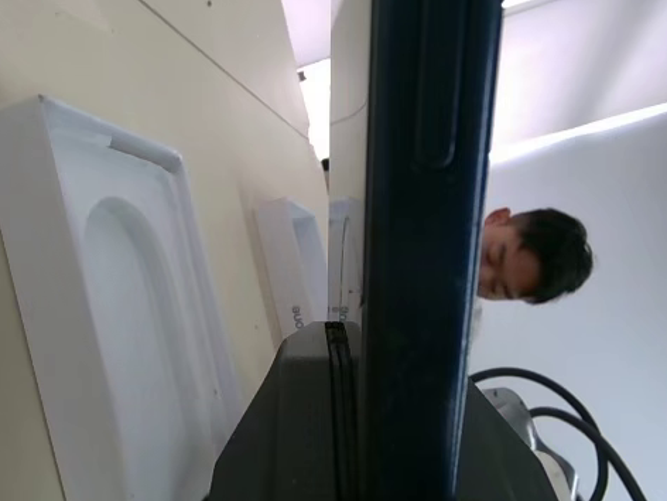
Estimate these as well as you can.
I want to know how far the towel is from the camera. I don't see the towel anywhere in the frame.
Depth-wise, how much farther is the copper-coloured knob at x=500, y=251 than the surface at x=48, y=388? I can't spot any copper-coloured knob.
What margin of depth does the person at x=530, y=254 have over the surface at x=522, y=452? The person at x=530, y=254 is 92.2 centimeters farther back.
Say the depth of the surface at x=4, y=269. I'd say 16.2 centimeters.
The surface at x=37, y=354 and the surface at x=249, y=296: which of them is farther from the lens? The surface at x=249, y=296.
